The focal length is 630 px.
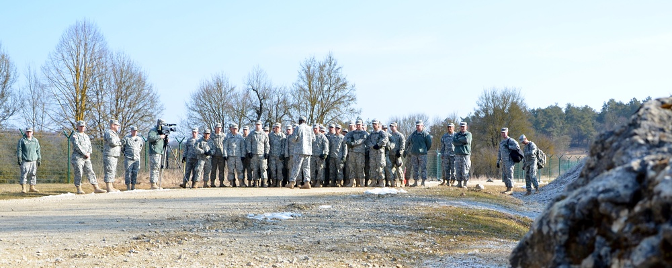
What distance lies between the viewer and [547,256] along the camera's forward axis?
2211mm

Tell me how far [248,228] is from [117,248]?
6.66 feet

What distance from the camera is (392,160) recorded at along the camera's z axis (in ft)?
66.7

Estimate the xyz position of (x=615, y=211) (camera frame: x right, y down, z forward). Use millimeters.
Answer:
(885, 247, 1991)

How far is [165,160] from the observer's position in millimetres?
18484

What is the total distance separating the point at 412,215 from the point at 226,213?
294 centimetres

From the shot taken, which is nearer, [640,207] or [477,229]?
[640,207]

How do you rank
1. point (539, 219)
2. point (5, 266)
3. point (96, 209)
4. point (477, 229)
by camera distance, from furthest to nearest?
point (96, 209), point (477, 229), point (5, 266), point (539, 219)

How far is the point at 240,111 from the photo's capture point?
144 ft

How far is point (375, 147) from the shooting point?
19250 millimetres

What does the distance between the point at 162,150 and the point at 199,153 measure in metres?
1.43

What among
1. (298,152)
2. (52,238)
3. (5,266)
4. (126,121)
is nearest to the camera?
(5,266)

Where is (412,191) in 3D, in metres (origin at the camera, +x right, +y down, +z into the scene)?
(1.91, 1.42, 15.59)

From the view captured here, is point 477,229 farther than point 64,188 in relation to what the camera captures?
No

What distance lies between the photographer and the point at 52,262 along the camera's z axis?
5965 millimetres

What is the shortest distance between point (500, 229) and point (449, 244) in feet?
6.72

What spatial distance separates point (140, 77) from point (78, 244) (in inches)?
1225

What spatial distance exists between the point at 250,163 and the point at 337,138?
9.65 ft

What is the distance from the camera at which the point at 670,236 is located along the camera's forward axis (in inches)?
68.6

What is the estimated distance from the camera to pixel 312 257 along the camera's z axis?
629 centimetres

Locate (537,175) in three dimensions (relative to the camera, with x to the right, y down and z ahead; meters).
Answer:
(12.88, 2.66, 40.06)

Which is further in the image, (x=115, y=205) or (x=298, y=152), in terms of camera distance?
(x=298, y=152)

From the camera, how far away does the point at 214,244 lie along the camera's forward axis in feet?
23.1
